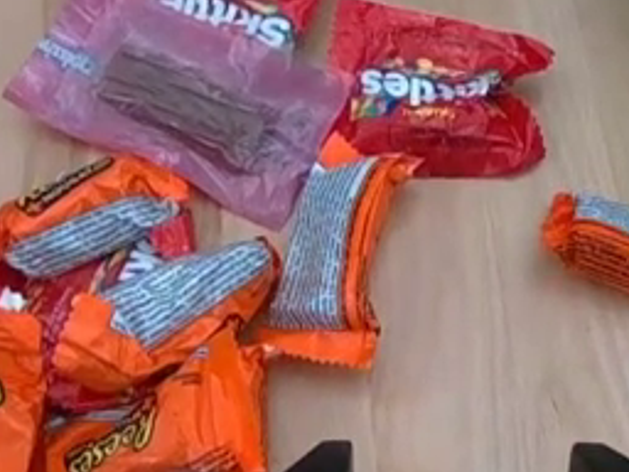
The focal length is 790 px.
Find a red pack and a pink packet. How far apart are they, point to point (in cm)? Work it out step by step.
Red pack: pixel (438, 111), depth ≈ 27.4 cm
Pink packet: pixel (165, 89), depth ≈ 28.2 cm
Gap in the image plane ≈ 9.8 cm
Depth gap = 28.2 − 27.4 = 0.8 cm
Distance = √(gap in the image plane² + depth gap²) = √(9.8² + 0.8²) = 9.8 cm
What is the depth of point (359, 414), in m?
0.248
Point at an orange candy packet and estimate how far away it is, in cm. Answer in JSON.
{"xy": [180, 433], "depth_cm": 21.3}
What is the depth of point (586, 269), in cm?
25.9
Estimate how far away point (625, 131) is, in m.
0.292
